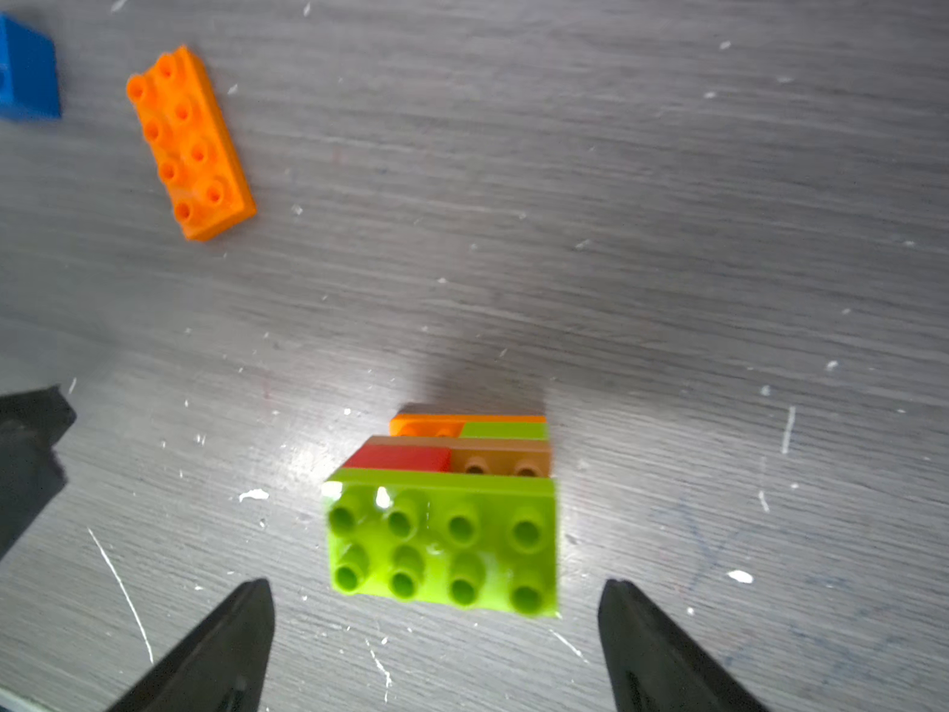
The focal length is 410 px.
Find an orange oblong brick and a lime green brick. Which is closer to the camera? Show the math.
Orange oblong brick: at (171, 95), depth ≈ 16.6 cm
Lime green brick: at (430, 537), depth ≈ 9.5 cm
Comparison: 9.5 < 16.6
Closer to the camera: lime green brick
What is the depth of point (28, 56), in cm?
17.8
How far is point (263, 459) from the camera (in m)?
0.20
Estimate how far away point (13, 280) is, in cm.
21.4
